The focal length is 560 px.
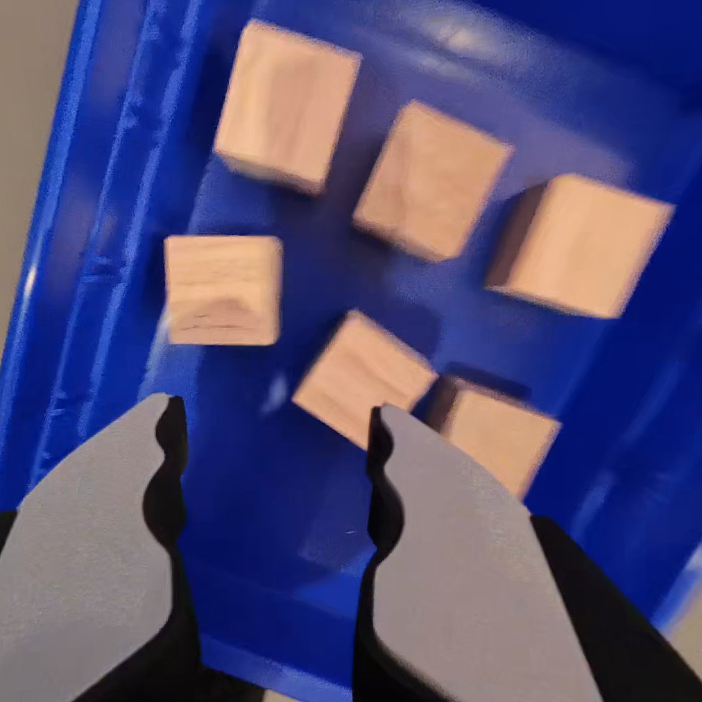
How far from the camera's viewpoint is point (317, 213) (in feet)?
0.815

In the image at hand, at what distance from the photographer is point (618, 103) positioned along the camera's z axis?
0.826 feet

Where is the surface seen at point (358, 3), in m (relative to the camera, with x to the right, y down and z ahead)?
(-0.001, -0.126, 0.241)

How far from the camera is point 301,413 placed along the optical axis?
0.258 meters

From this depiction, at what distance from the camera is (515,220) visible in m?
0.242

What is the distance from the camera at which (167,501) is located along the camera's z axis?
0.092m

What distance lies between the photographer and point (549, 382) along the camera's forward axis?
26.2 centimetres

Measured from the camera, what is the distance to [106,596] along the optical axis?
0.067 m

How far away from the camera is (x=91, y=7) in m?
0.143

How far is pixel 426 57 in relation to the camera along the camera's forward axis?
0.808 feet
